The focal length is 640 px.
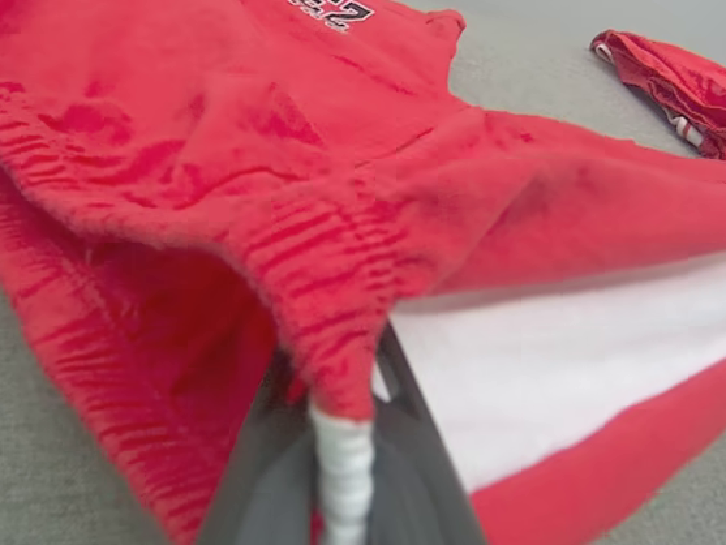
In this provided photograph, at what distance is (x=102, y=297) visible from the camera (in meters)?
0.15

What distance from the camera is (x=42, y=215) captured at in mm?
162

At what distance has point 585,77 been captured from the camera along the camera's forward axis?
0.45 m

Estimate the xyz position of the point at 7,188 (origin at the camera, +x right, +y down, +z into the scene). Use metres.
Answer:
(-0.093, -0.022, 0.166)

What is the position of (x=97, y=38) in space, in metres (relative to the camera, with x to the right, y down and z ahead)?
(-0.087, -0.077, 0.207)

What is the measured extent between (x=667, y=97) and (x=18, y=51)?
1.375 feet

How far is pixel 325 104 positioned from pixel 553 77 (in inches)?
8.91

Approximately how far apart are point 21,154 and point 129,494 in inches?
3.44

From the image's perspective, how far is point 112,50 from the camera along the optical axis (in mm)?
205

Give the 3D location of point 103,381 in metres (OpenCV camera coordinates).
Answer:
(-0.058, 0.024, 0.143)

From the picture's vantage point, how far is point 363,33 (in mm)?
320

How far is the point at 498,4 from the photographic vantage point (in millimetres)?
834

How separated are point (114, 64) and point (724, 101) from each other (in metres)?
0.41

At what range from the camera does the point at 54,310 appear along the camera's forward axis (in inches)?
5.90

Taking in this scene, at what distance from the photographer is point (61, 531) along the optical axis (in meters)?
0.13

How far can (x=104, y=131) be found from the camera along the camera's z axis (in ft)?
0.58
